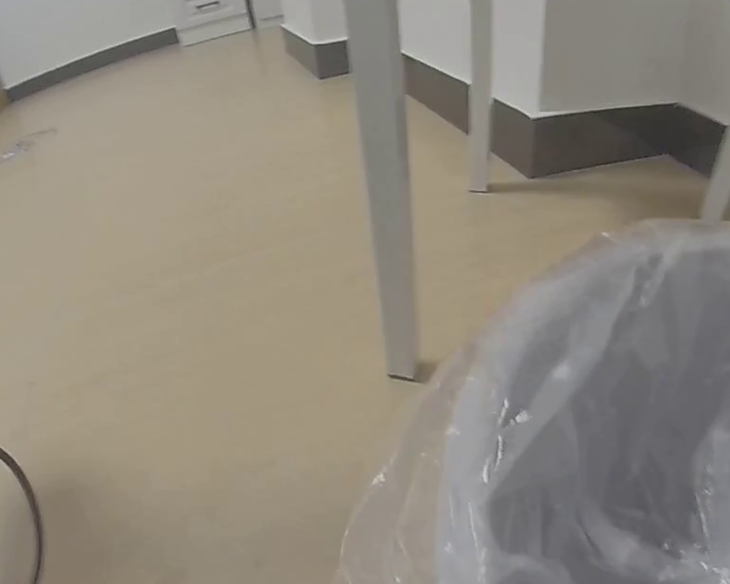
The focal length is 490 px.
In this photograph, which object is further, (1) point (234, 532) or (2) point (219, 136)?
(2) point (219, 136)

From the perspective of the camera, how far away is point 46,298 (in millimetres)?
645

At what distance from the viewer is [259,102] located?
48.32 inches

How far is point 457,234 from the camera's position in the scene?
2.040 ft

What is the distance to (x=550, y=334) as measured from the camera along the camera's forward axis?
0.382 feet

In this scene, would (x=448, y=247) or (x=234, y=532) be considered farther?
(x=448, y=247)

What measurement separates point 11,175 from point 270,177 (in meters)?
0.911

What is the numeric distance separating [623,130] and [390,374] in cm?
58.4

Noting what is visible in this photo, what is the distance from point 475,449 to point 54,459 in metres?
0.470

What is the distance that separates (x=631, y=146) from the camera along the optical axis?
2.435 feet

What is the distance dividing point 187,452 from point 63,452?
5.49 inches

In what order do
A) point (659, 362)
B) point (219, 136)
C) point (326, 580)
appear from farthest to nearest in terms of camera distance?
point (219, 136)
point (326, 580)
point (659, 362)

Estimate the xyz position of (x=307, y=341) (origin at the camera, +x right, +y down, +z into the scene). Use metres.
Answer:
(-0.058, 0.049, 0.494)

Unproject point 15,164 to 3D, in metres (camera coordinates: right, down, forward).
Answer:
(-1.023, -0.412, 1.272)

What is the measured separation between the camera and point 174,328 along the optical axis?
54.2 cm

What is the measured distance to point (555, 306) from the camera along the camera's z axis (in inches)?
4.71

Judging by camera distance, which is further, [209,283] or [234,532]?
[209,283]

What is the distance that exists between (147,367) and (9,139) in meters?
1.697

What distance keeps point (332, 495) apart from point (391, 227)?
205mm

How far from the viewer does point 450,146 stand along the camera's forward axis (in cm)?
84.5

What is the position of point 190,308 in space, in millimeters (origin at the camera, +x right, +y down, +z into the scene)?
(-207, 16, 566)

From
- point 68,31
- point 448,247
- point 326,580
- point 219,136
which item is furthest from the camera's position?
point 68,31

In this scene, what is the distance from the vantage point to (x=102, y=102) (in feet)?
5.447
